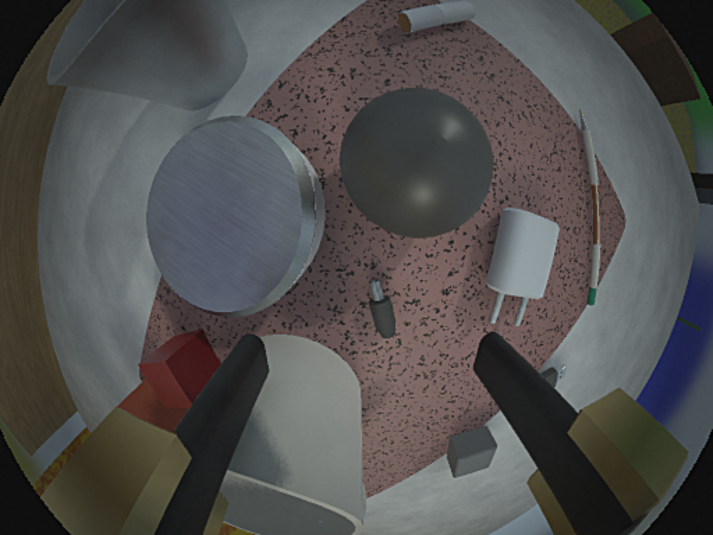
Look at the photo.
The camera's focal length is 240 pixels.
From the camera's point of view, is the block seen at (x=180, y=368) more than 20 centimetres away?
No.
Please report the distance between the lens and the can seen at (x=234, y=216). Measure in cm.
8.1
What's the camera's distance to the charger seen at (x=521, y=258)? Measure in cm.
9.9
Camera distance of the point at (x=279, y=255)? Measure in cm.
8.4
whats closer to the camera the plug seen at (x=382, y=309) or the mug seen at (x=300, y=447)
mug
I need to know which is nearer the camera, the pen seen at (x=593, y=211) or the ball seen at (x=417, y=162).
ball
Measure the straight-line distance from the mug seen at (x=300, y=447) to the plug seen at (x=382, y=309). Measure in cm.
7.1
